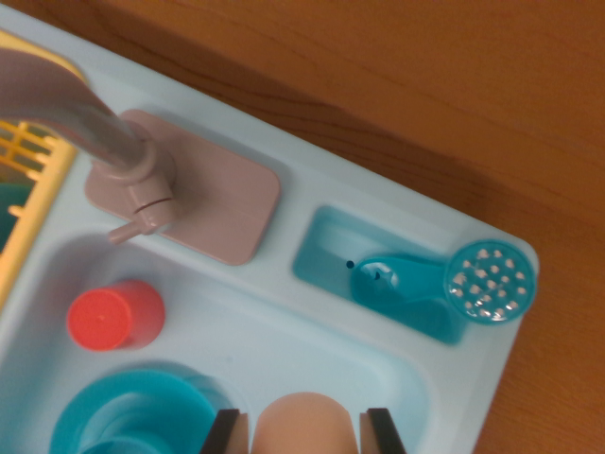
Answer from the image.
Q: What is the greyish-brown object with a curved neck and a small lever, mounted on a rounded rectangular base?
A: It is a toy-like faucet.
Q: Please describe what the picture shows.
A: The picture shows a pale blue toy sink on a brown wood-grain surface, with a greyish-brown faucet, a red cylindrical object, teal items, part of a yellow rack and a gripper at the bottom edge.
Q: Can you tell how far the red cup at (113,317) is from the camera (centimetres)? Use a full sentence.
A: In camera coordinates, the red cup at (113,317) has a depth of 28.6 cm.
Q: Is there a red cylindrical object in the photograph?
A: Yes, a red cylindrical object is visible.
